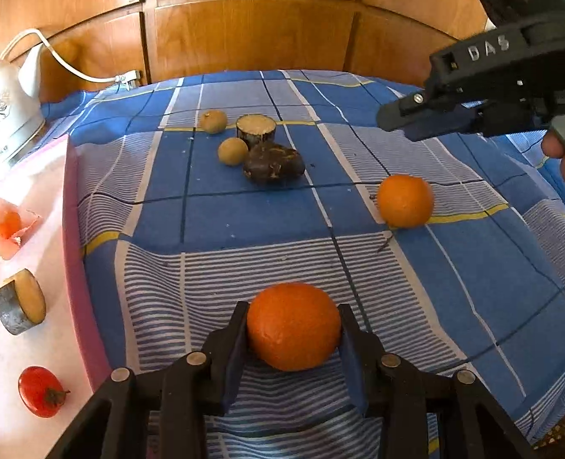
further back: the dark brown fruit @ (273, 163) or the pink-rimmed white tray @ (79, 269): dark brown fruit
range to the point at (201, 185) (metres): 0.188
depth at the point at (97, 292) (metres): 0.117
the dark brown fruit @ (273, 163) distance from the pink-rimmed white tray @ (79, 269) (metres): 0.142
